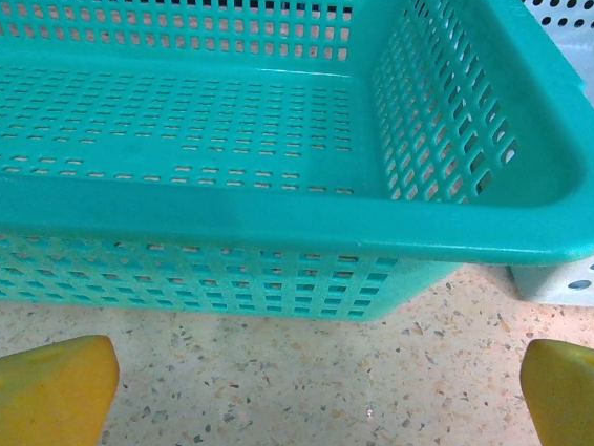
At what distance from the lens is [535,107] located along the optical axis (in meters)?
0.114

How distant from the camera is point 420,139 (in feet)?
0.627

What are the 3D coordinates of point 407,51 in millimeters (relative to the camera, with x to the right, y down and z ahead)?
(64, -98, 229)

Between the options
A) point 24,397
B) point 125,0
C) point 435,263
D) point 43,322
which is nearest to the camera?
point 24,397

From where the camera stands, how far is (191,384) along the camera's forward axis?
0.526ft

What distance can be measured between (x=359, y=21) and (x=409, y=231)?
0.238m

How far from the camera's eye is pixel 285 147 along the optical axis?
0.799 feet

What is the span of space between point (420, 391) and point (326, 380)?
0.122ft

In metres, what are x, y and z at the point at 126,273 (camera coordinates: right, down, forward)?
(-0.054, 0.016, 0.133)

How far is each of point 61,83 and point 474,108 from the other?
260 mm

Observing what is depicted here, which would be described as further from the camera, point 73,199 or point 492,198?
point 492,198

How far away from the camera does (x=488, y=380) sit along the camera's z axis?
16.5 centimetres

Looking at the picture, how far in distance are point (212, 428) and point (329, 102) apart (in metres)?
0.207

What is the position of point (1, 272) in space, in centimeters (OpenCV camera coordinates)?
(-9.8, 1.6, 13.9)

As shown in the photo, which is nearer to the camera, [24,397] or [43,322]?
[24,397]

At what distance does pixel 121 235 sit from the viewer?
0.080m

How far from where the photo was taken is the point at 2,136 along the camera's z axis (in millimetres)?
236

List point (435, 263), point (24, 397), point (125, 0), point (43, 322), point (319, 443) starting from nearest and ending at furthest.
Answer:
point (24, 397), point (435, 263), point (319, 443), point (43, 322), point (125, 0)

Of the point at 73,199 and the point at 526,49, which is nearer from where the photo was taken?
the point at 73,199

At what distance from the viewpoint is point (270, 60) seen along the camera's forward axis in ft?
0.953

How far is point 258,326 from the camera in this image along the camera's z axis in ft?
0.578

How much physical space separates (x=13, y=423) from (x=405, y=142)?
7.28 inches

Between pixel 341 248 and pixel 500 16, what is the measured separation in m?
0.123
